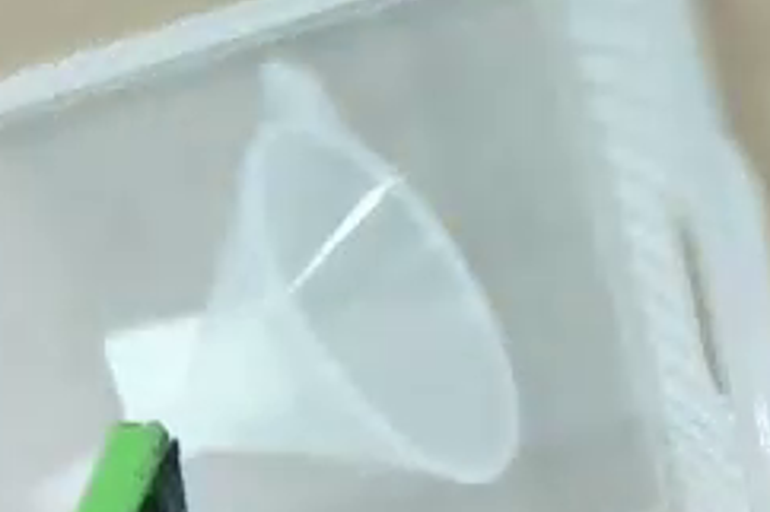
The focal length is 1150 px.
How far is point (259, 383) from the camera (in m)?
0.329
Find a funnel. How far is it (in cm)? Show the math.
Location: (345, 345)
Opposite edges: (223, 252), (509, 368)
Span in pixels = √((509 - 223)² + (368 - 252)²) = 309 px
Actual span ≈ 9.1 cm
Depth = focal length × actual span / span in pixels = 1150 × 9.1 / 309 = 33.9 cm
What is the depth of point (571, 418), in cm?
34.8
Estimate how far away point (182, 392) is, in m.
0.325
